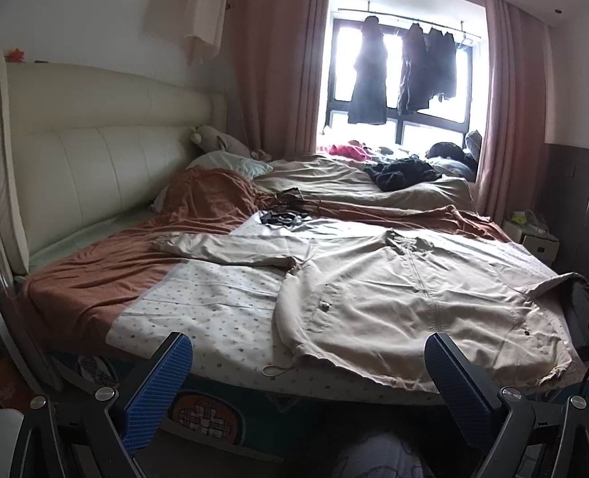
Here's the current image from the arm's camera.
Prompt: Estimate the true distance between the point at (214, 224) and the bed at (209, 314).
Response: 619 millimetres

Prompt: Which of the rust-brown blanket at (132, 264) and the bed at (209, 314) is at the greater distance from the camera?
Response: the rust-brown blanket

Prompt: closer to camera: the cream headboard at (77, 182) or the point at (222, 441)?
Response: the point at (222, 441)

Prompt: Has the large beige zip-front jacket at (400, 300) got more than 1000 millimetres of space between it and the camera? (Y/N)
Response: N

